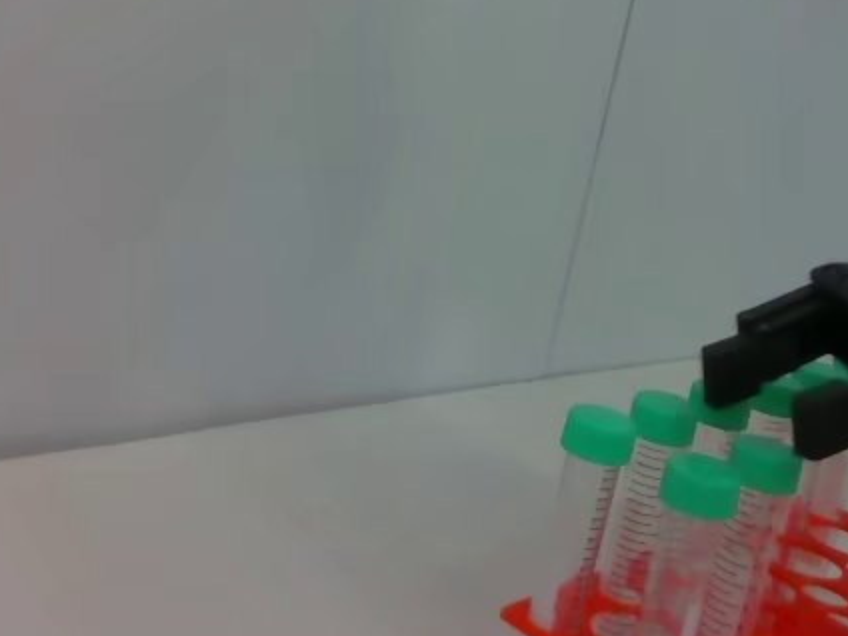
### How wide is the green cap at <699, 485> where the fingers would close on it?
2.0 centimeters.

